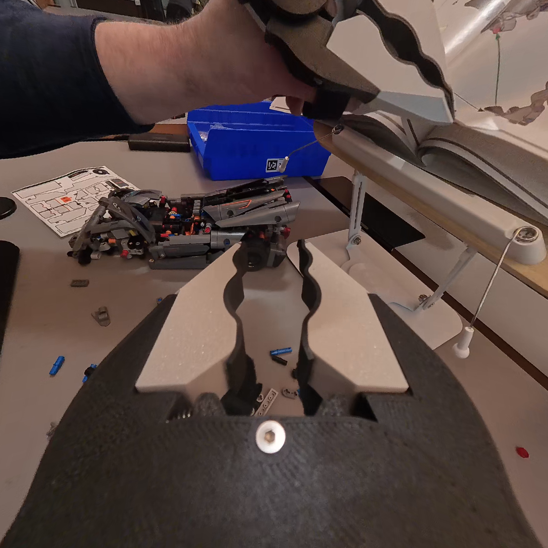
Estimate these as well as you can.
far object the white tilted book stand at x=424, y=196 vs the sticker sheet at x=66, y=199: the sticker sheet
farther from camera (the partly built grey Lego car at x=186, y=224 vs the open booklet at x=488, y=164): the partly built grey Lego car
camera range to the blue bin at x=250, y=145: 463 mm
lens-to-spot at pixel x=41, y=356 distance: 232 mm
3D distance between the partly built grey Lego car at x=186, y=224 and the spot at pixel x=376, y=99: 270 mm
